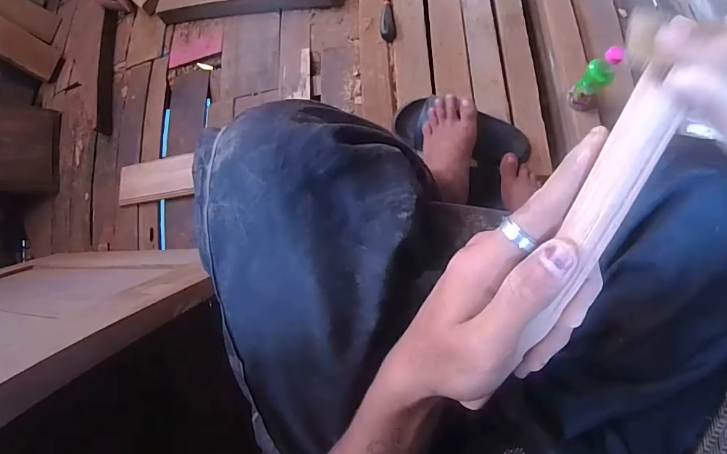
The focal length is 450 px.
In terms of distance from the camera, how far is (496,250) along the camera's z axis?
0.201 m

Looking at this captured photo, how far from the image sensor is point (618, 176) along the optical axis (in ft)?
0.535

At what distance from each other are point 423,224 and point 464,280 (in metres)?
0.096

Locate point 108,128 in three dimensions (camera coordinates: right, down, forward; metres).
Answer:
(-0.830, -0.285, 1.218)

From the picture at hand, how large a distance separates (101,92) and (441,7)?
42.61 inches

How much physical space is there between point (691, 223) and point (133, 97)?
4.668 feet

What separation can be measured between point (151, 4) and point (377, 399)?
4.719ft

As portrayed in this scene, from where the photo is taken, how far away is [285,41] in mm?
1146

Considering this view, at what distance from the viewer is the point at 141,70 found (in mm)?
1235

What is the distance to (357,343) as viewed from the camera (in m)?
0.305

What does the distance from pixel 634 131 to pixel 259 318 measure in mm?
264

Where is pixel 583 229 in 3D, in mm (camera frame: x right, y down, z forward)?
(96, 1, 179)

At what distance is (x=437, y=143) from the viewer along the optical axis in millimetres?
741

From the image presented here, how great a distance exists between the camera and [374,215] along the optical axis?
29.6 centimetres

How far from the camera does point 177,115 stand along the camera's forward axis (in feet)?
3.899

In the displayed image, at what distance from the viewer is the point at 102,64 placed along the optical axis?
1.231 m

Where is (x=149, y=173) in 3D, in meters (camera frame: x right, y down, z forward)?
(-0.621, -0.141, 1.159)

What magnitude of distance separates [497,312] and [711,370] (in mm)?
221
